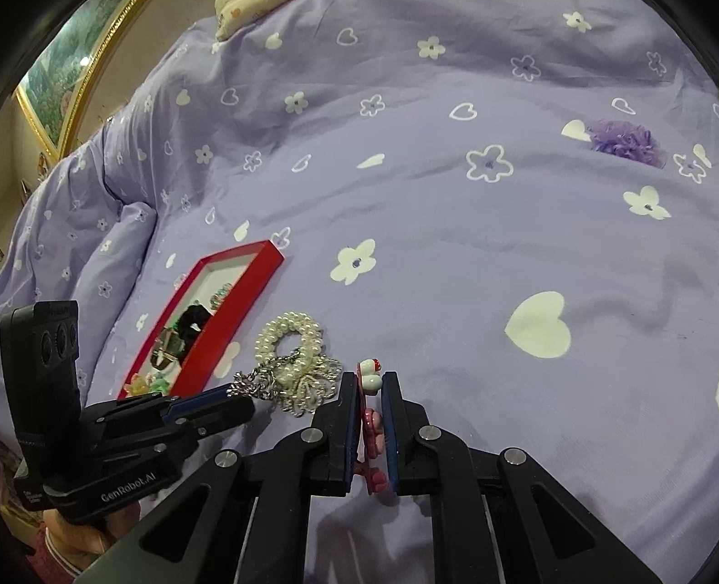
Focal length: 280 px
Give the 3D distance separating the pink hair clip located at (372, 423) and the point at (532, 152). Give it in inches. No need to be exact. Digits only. 10
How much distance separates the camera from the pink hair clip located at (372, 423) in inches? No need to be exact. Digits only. 4
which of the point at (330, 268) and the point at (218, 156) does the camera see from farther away point at (218, 156)
